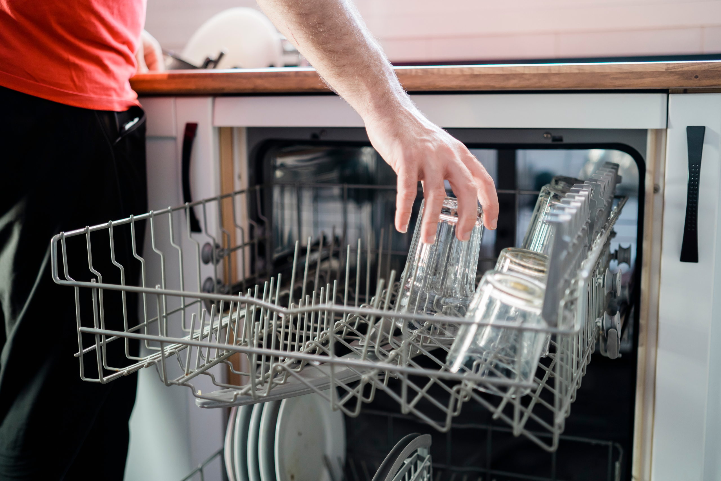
(1) the drinking glass at 440,272, width
In mm, please.
Solution: 68
(2) The drinking glass at 440,272 is how far from the camera, in mm?
Solution: 741
(3) Longest visible extent of the black door handle at 692,195, in mm?
Solution: 135
(4) How far is the black door handle at 692,195 from where the picture was taken, in mm?
Solution: 776
(5) Longest side of the drinking glass at 440,272 — how long, in mm?
Solution: 131
